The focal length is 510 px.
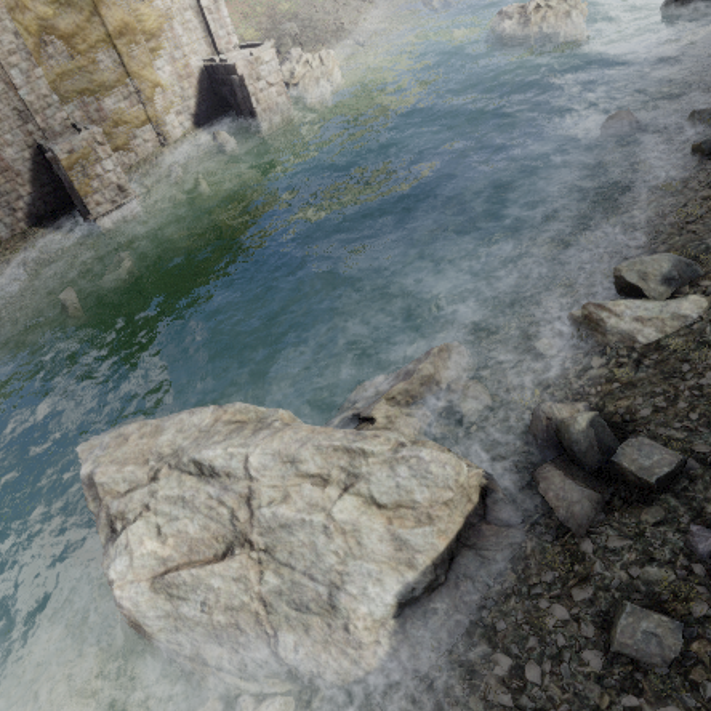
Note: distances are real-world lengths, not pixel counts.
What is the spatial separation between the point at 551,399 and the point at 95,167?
2015 cm

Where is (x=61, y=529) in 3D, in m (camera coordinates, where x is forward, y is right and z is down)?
(12.48, -7.66, 4.53)

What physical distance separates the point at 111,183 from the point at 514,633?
22.2 meters

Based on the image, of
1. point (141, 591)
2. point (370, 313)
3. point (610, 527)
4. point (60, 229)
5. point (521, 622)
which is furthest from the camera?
point (60, 229)

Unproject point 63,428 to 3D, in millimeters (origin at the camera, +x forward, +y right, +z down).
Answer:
(14975, -9086, 2267)

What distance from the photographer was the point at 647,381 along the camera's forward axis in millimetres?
9244

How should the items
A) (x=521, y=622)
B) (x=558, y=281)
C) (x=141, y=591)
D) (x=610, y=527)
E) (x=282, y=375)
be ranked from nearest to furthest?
(x=521, y=622), (x=610, y=527), (x=141, y=591), (x=558, y=281), (x=282, y=375)

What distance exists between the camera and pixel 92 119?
2290 centimetres

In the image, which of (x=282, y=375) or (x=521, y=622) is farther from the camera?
(x=282, y=375)

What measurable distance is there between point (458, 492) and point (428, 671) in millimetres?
2548

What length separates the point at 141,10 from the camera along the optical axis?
74.9ft

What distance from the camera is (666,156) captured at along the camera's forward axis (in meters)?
14.6

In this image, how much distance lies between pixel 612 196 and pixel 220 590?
13.6m

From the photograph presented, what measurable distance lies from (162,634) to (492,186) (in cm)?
1632

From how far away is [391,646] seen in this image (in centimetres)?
756

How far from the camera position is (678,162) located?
555 inches

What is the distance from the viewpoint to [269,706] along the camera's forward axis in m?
7.72

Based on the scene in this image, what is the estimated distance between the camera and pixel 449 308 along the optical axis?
1418 cm

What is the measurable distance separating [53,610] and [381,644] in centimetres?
814

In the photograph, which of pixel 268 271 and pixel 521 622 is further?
pixel 268 271

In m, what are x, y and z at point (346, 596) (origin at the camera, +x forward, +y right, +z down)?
(7.62, -0.16, 3.63)

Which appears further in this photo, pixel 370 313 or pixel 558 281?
pixel 370 313

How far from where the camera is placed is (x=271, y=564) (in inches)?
316
